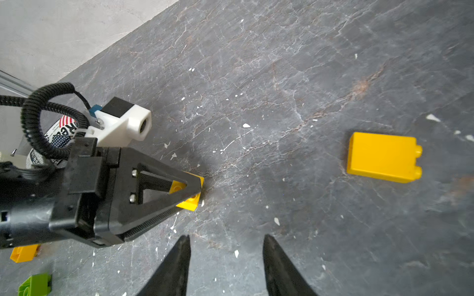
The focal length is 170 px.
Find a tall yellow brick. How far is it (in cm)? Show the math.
Location: (384, 156)
Endpoints: (383, 179), (387, 135)
Size in the image = sqrt((387 - 383)**2 + (179 - 135)**2) = 44 px
True size ~ 3.4 cm
Depth = focal length * true size / size in the image = 170 * 3.4 / 44 = 13.1 cm
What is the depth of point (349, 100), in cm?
16.8
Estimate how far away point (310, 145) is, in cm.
17.0
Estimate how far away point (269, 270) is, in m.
0.074
